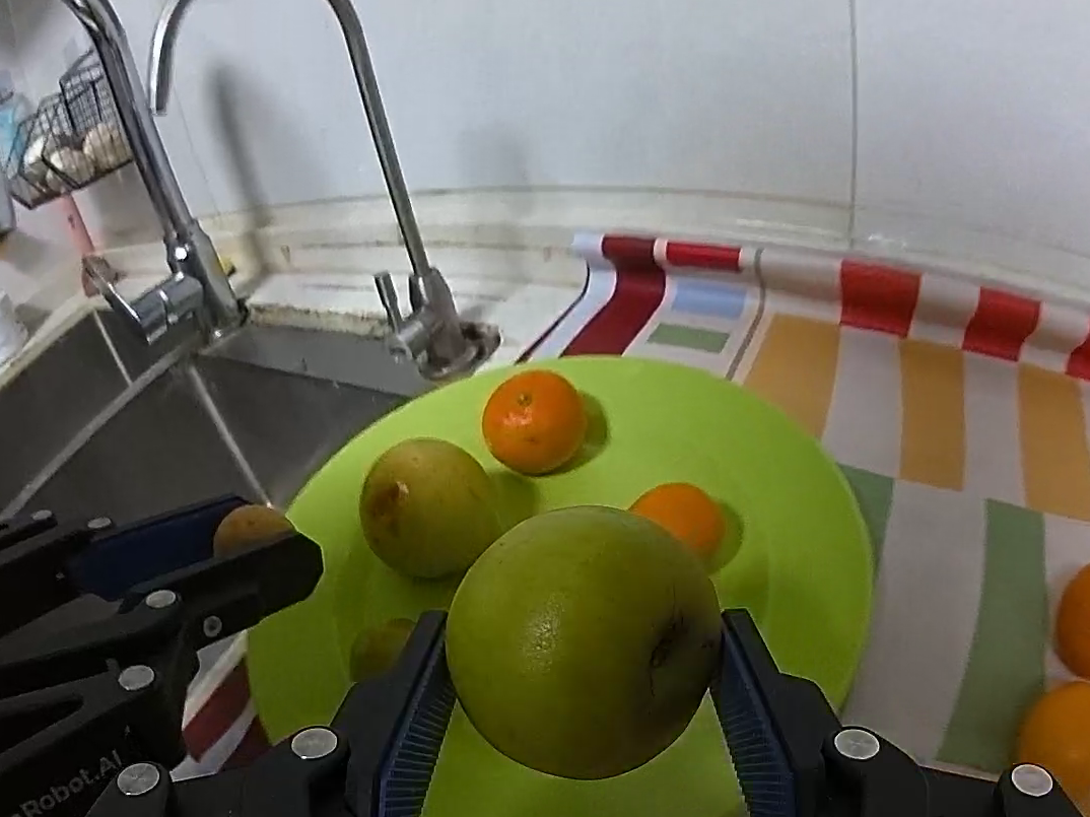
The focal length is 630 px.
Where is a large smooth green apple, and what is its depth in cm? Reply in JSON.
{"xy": [583, 641], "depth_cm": 8.8}
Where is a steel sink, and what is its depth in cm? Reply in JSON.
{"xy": [96, 428], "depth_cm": 41.7}
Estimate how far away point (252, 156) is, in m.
0.464
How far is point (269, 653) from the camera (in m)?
0.192
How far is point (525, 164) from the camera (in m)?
0.366
